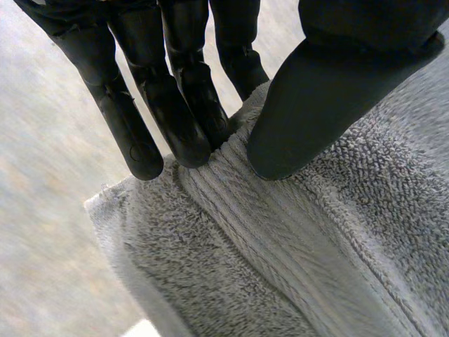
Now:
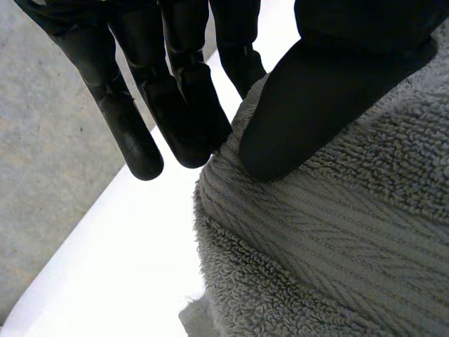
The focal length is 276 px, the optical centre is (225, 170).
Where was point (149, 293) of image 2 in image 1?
out of view
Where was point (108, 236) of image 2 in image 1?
out of view
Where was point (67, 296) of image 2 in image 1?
out of view
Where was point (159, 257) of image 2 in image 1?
out of view
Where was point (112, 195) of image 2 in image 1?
[140, 325]
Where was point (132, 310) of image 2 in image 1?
out of view
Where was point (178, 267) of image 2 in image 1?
out of view
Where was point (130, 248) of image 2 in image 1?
out of view
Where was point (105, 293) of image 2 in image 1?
out of view
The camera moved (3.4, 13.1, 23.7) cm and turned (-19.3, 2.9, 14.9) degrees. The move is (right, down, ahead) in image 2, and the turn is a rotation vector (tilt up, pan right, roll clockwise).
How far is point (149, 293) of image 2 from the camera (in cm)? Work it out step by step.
Match in image 1: out of view, so can't triangulate
Estimated depth ≈ 22.6 cm
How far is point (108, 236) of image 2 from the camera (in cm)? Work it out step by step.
Match in image 1: out of view, so can't triangulate
Estimated depth ≈ 36.7 cm
